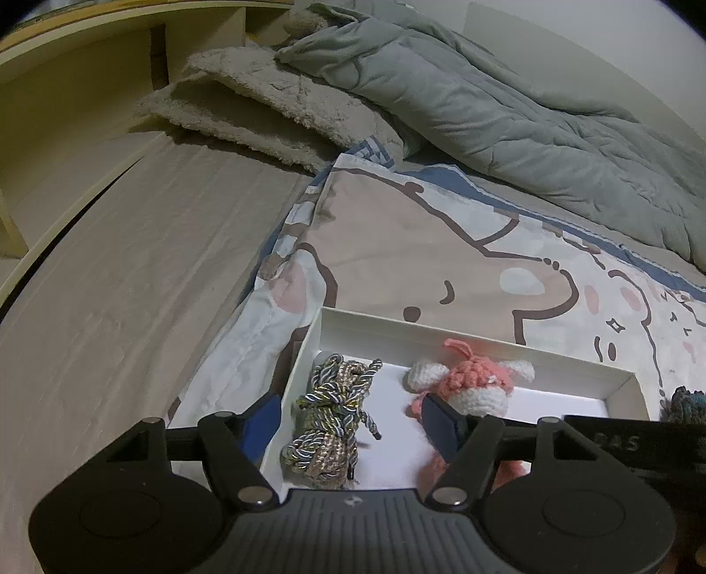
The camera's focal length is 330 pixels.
distant one of the surface at <403, 391>, the surface at <186, 421>: surface at <403, 391>
closer one (the surface at <387, 346>, the surface at <408, 126>): surface at <387, 346>
camera-nearest of the surface at <446, 285> and the surface at <513, 168>: surface at <446, 285>
